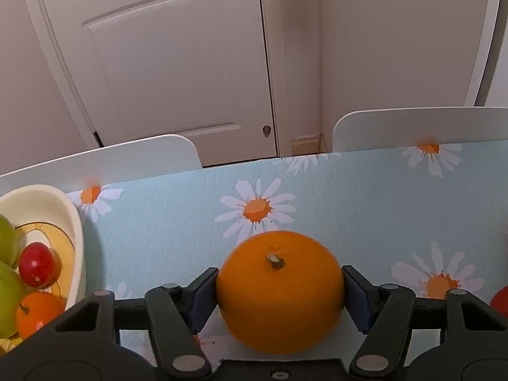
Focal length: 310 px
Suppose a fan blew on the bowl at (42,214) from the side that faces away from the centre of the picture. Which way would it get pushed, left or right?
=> right
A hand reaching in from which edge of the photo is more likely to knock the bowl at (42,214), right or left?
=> left
